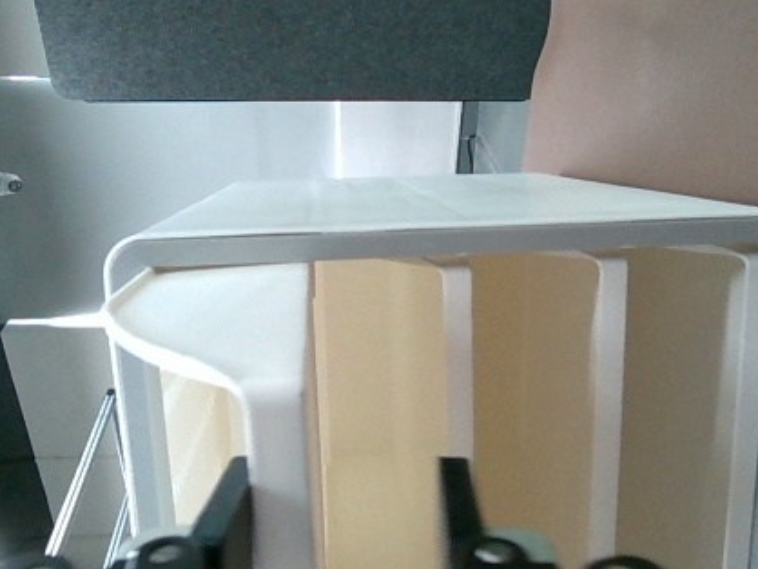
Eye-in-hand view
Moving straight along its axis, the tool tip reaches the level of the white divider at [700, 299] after 6 inches.
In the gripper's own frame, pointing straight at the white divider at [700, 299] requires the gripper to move up.
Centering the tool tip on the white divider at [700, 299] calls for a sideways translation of 6 inches to the right.
